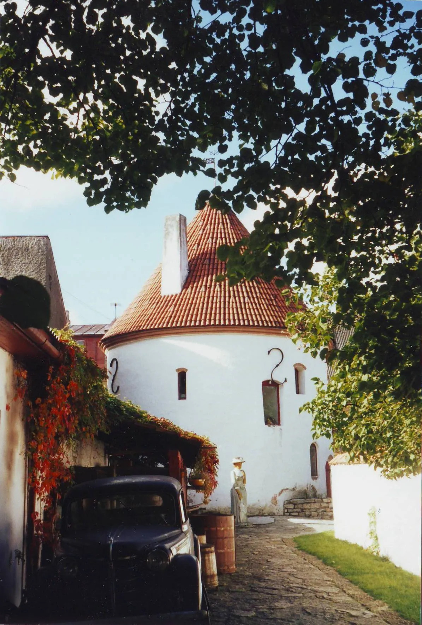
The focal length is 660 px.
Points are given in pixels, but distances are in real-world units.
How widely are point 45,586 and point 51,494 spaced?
83.8 inches

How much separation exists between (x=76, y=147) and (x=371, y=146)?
113 inches

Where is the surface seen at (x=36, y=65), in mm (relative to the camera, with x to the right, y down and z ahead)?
(-1582, -2247, 6035)

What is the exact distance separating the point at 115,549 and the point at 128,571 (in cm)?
22

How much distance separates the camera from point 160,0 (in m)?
5.88

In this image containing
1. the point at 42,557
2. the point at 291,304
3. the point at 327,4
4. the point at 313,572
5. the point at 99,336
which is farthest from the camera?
the point at 291,304

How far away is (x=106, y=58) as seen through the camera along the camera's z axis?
602cm

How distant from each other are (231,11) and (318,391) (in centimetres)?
465

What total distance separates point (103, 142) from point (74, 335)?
8.96ft

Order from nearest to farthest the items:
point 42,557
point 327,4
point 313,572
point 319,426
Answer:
point 327,4, point 42,557, point 319,426, point 313,572

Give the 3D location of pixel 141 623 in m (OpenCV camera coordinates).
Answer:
(-0.56, 2.52, 5.38)

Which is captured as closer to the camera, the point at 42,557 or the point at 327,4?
the point at 327,4

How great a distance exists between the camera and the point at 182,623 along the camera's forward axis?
532 centimetres

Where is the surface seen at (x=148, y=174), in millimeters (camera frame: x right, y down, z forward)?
(-597, -1316, 6340)

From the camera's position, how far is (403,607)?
6.32m

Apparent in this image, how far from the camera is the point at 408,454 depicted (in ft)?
22.3

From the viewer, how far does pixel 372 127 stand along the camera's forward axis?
5703 mm

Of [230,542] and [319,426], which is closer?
[319,426]

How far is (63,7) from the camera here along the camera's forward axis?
19.1 ft

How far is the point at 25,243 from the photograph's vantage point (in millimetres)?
6387

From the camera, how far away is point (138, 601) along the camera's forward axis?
5621mm

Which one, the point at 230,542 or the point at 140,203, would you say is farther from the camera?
the point at 230,542

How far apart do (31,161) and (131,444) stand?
20.7 ft
